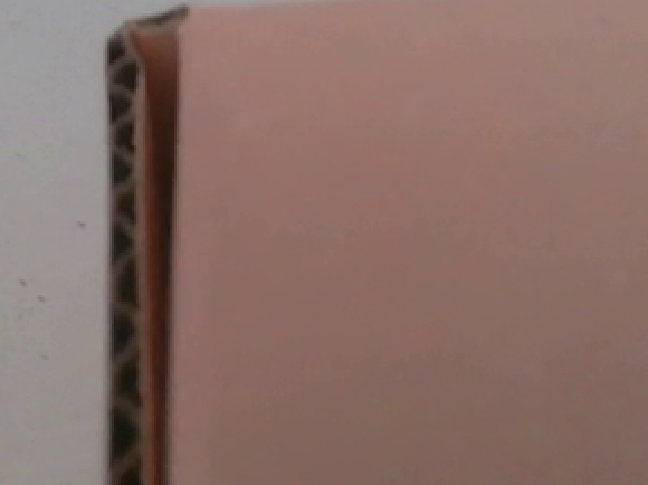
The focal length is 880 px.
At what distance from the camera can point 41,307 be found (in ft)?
0.589

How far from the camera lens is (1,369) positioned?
0.561ft

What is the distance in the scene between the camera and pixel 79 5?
0.691ft

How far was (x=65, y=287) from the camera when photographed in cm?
18.4

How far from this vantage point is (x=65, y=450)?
6.75 inches

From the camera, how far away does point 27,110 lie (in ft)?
0.638
